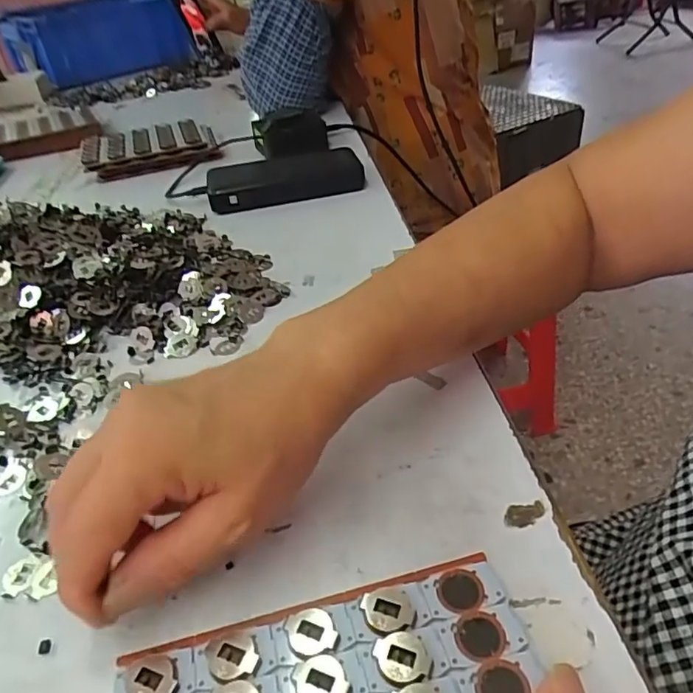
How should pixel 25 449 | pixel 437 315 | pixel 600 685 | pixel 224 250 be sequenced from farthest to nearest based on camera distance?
1. pixel 224 250
2. pixel 25 449
3. pixel 437 315
4. pixel 600 685

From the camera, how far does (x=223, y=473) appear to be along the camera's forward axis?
197 millimetres

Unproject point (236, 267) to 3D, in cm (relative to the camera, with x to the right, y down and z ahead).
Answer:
(-8.6, -6.2, 42.8)

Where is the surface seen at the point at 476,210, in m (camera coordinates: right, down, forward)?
(0.071, -0.075, 0.301)

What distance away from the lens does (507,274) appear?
27.6 cm

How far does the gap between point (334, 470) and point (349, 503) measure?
0.79 inches

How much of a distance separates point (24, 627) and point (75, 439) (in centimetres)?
10.4

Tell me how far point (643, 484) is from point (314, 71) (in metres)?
1.01

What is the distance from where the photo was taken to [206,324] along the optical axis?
1.255 feet

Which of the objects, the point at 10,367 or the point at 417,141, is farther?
the point at 417,141

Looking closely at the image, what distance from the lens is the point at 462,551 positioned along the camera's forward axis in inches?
9.24

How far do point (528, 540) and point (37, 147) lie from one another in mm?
739

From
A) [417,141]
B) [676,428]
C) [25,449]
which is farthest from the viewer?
[676,428]

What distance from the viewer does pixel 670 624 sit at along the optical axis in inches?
9.29

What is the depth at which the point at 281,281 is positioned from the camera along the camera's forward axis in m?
0.42

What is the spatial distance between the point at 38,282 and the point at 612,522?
18.14 inches

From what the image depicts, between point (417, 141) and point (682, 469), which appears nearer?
point (682, 469)

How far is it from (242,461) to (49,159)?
2.167 feet

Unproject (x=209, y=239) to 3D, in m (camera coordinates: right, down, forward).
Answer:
(-0.114, -0.089, 0.457)

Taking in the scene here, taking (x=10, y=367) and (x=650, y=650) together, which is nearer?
(x=650, y=650)

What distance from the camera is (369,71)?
782 millimetres

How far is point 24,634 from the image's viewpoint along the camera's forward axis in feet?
0.73

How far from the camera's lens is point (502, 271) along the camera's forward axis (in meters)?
0.27
